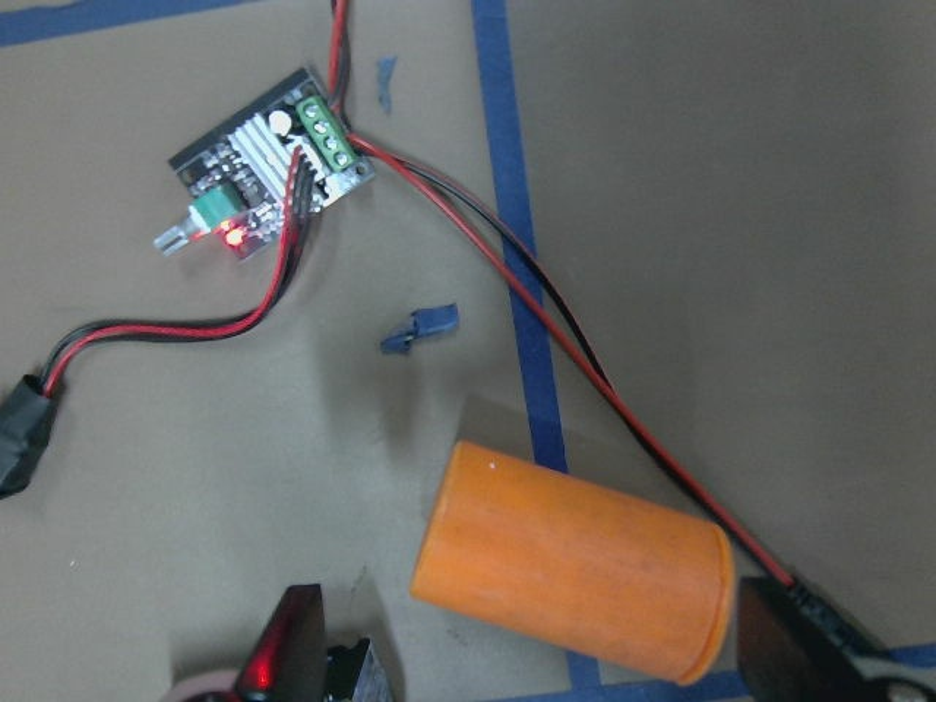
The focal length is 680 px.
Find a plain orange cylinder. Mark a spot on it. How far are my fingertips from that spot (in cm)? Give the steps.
Where the fingertips would meet: pixel (524, 596), depth ≈ 16.0 cm
Plain orange cylinder: pixel (571, 562), depth ≈ 17.9 cm
Ahead = object depth − fingertip depth = 17.9 − 16.0 = 1.9 cm
Right of the fingertips ≈ 1.4 cm
Down from the fingertips ≈ -0.2 cm
Straight-line distance = √(ahead² + right² + down²) = √(1.9² + 1.4² + (-0.2)²) = 2.4 cm
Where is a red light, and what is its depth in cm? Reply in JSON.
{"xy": [236, 234], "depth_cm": 20.6}
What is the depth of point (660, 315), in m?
0.209
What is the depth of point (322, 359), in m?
0.214
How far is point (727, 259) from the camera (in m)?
0.206
